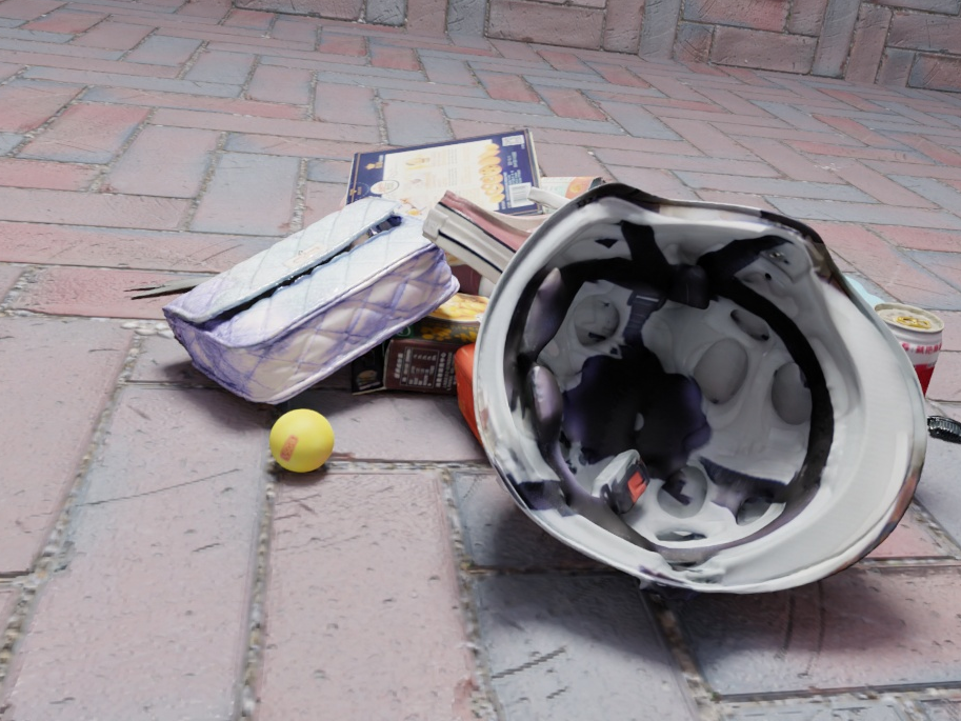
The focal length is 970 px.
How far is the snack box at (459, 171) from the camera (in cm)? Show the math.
Edge pixels: (349, 179), (541, 173)
True size across the line of sight ≈ 18.1 cm
Apparent size = √((541 - 349)² + (179 - 173)²) = 192 px
Depth = focal length · true size / apparent size = 970 · 18.1 / 192 = 91.4 cm
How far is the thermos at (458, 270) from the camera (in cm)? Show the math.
Edge pixels: (343, 200), (480, 291)
True size across the line of sight ≈ 16.6 cm
Apparent size = √((480 - 343)² + (291 - 200)²) = 164 px
Depth = focal length · true size / apparent size = 970 · 16.6 / 164 = 98.2 cm
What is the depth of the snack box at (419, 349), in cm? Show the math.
Edge pixels: (351, 391), (487, 302)
True size across the line of sight ≈ 13.1 cm
Apparent size = √((487 - 351)² + (391 - 302)²) = 163 px
Depth = focal length · true size / apparent size = 970 · 13.1 / 163 = 78.0 cm
